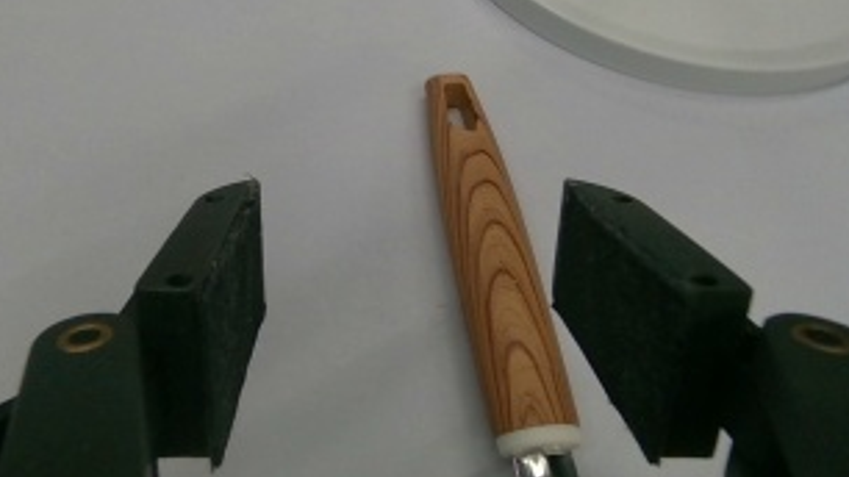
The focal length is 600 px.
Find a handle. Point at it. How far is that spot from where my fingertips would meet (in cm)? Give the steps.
Where the fingertips would meet: at (398, 231), depth ≈ 11.4 cm
Handle: at (503, 298), depth ≈ 15.0 cm
Ahead = object depth − fingertip depth = 15.0 − 11.4 = 3.6 cm
Right of the fingertips ≈ 2.9 cm
Down from the fingertips ≈ 1.9 cm
Total distance = √(ahead² + right² + down²) = √(3.6² + 2.9² + 1.9²) = 5.0 cm
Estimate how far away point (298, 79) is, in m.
0.214
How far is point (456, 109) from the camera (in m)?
0.196
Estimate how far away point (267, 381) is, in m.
0.159
